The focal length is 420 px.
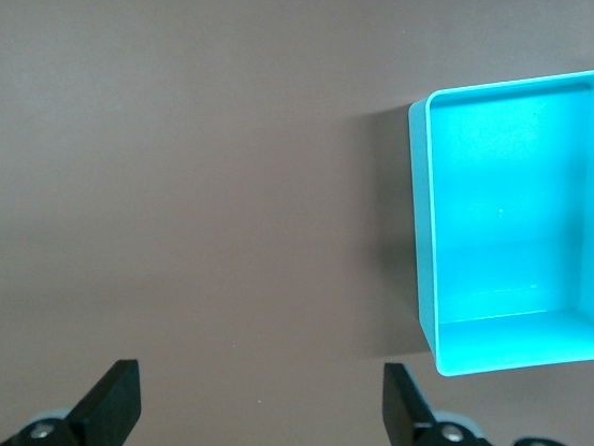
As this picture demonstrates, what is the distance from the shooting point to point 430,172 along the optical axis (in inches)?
16.76

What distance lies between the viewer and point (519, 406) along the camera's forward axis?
24.16 inches

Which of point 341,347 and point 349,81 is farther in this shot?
point 341,347

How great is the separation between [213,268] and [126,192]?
148mm

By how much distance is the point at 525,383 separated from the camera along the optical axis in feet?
1.982

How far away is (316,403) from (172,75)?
0.489 m

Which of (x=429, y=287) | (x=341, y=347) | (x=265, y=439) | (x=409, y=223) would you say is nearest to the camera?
(x=429, y=287)

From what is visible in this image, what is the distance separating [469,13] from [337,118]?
193 mm

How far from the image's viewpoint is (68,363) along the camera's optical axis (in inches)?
23.22

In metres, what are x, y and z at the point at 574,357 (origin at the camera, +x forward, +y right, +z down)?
(0.468, 0.312, 0.151)

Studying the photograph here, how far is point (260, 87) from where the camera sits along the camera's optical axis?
498mm

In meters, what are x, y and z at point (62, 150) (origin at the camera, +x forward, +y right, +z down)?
(0.514, -0.294, -0.090)

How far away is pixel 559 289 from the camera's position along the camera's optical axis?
564mm

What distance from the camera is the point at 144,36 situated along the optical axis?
48.2cm

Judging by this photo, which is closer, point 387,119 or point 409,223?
point 387,119

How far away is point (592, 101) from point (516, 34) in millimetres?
126

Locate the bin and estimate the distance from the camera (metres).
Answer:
(426, 231), 0.464 metres

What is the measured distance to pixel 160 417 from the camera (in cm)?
61.3
